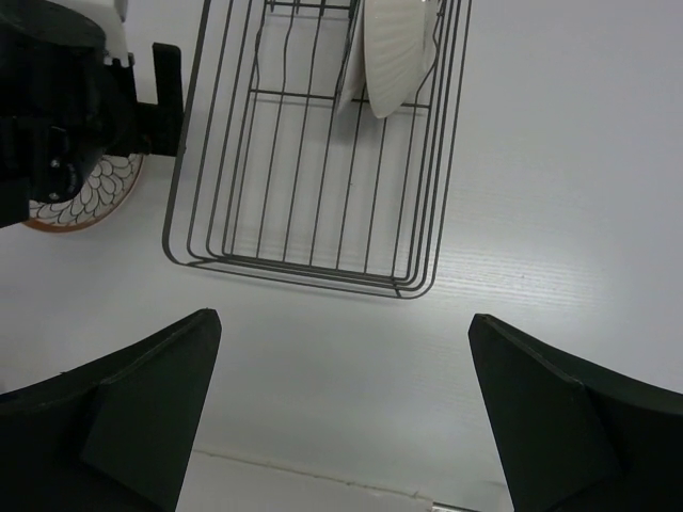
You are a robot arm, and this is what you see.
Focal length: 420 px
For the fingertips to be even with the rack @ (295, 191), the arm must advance 30.0 centimeters.
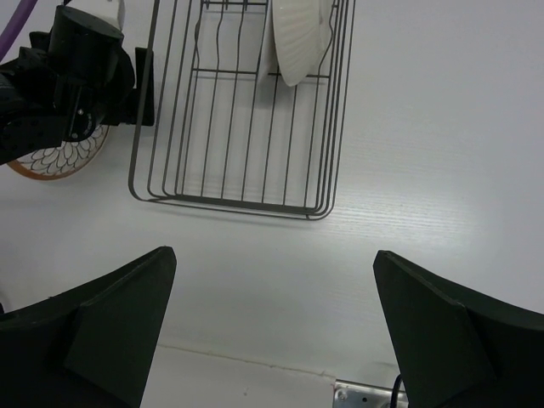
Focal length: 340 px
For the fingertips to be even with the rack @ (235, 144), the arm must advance 32.5 centimeters.
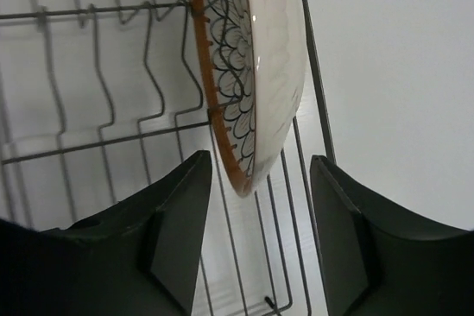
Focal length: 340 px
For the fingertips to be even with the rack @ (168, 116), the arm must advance 12.5 centimeters.
